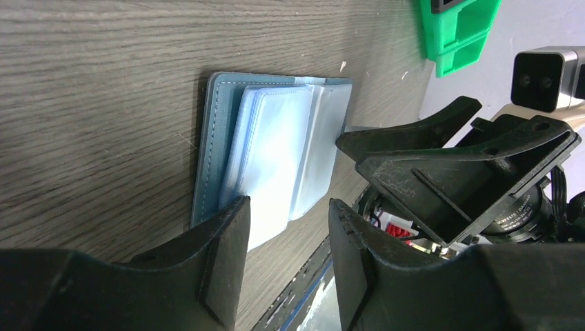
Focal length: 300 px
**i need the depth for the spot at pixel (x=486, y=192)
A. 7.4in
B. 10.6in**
A

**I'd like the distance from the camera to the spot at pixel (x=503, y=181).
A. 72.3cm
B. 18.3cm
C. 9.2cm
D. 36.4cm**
B

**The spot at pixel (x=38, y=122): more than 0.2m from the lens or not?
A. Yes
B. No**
B

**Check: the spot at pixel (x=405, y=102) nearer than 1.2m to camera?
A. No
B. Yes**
B

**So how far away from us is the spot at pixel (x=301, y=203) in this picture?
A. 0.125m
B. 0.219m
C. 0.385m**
B

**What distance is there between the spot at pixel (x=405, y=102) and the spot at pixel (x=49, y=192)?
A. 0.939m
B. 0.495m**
B

